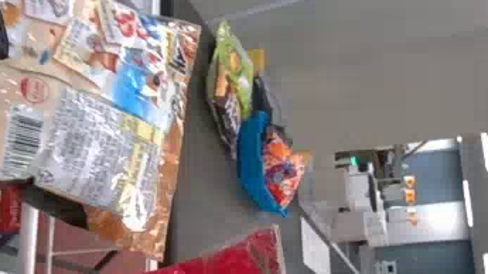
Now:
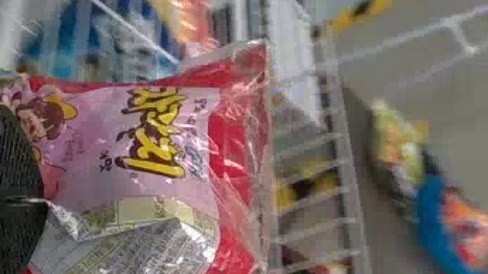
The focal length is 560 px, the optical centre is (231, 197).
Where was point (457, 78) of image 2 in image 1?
[303, 15]
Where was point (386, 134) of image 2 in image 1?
[223, 66]
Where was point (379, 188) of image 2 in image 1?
[210, 126]
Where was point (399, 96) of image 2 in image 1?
[244, 20]
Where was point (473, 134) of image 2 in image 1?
[306, 76]
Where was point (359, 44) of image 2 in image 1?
out of view
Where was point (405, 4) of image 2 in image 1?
out of view
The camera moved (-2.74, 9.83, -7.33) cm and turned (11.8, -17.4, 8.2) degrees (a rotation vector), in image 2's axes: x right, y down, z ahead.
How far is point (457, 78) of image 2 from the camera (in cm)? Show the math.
Match in image 1: (303, 15)
Lens distortion: small
With the camera's turn undone = (303, 15) rotated by (-11.8, 17.4, -8.2) degrees = (460, 106)
Disparity in y = 106 − 78 = 28 px
Pixels from centre = 106 − 197 = -91 px
Depth = (focal length × move down − pixels from centre × move ahead) / disparity = (560 × 9.83 − (-91) × (-7.33)) / 28 = (5504.8 − 667.03) / 28 = 4837.77 / 28 = 172.8 cm
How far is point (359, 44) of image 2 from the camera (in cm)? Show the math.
Match in image 1: out of view, so can't triangulate
Depth by eye ≈ 212.9 cm
